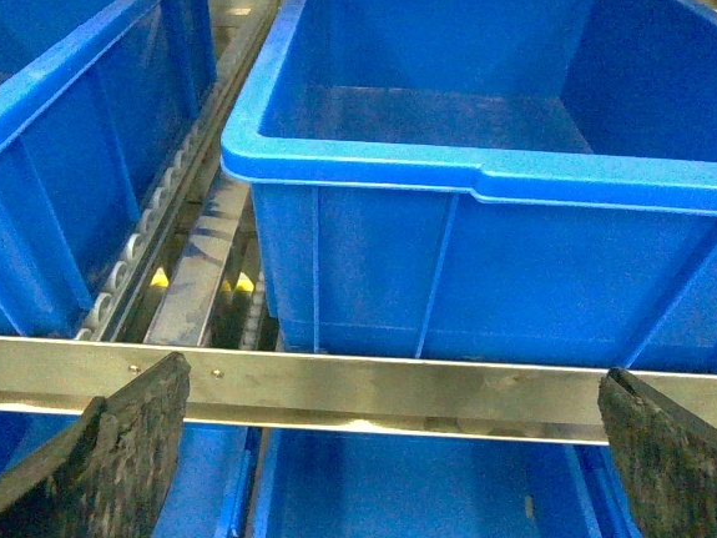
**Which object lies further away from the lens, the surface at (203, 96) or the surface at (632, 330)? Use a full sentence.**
Between the surface at (203, 96) and the surface at (632, 330), the one lying at greater depth is the surface at (203, 96).

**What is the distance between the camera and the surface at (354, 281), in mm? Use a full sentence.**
As far as I can tell, the surface at (354, 281) is 281 millimetres from the camera.

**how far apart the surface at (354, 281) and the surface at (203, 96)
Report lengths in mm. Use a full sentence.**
distance from the surface at (354, 281) to the surface at (203, 96) is roughly 414 millimetres

